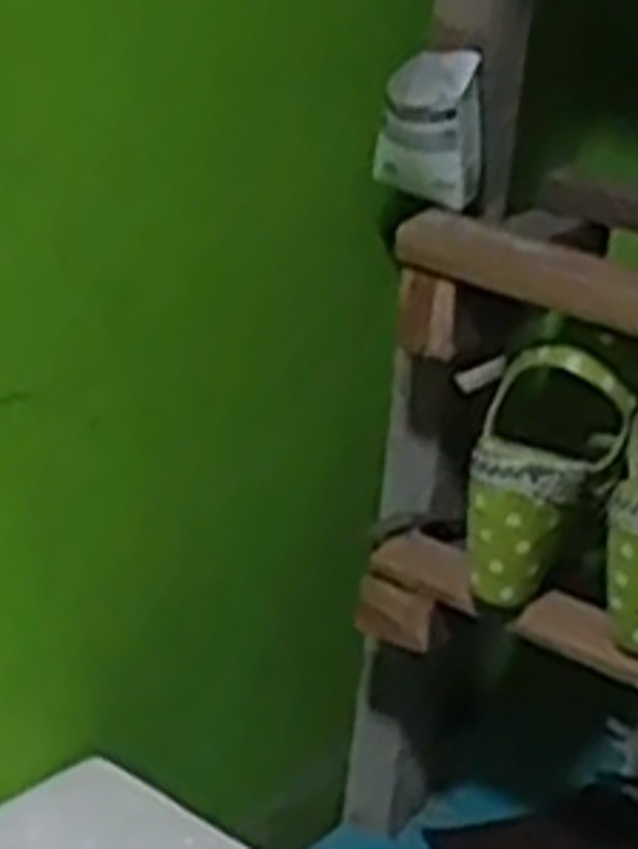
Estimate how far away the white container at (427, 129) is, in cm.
92.4
